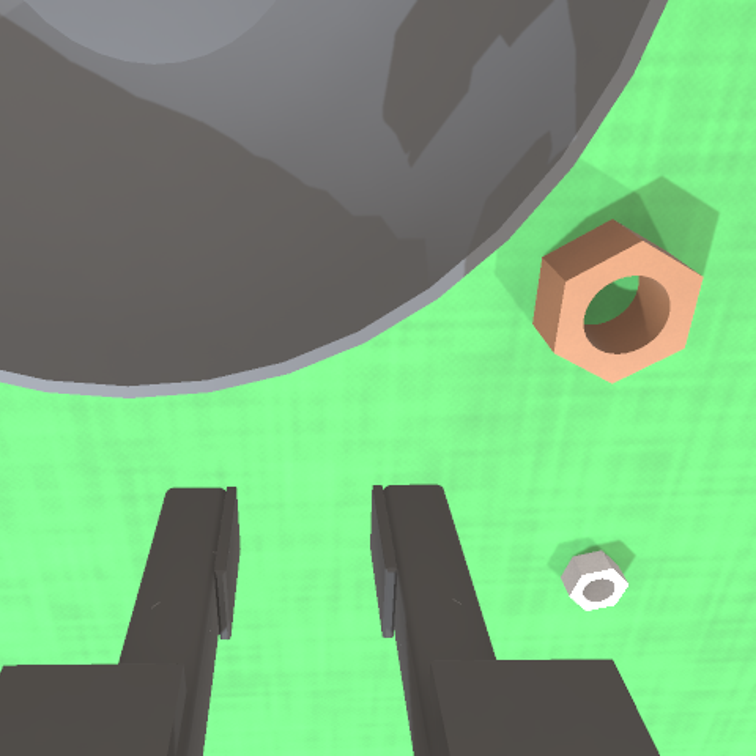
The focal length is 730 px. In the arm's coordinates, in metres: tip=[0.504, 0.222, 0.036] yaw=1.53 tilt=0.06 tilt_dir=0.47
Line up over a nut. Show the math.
Nut: at (637, 325)
Where the gripper would land: (291, 274)
Gap right in the picture ≈ 0.104 m
Gap up in the picture ≈ -0.015 m
Picture right, in the arm's axes = (cos(yaw), sin(yaw)) = (cos(1.53), sin(1.53)) = (0.041, 0.999)
Picture up, in the arm's axes = (-sin(yaw), cos(yaw)) = (-0.999, 0.041)
Move = gap right * picture right + gap up * picture up = 0.104 * (0.041, 0.999) + (-0.015) * (-0.999, 0.041) = (0.019, 0.103) m
Target = tip + move = (0.504, 0.222) + (0.019, 0.103) = (0.523, 0.325) m
Distance to move = sqrt(0.019^2 + 0.103^2) = 0.105 m
Lined up to begin with (within 0.02 m)? 0.105 >= 0.02, so no
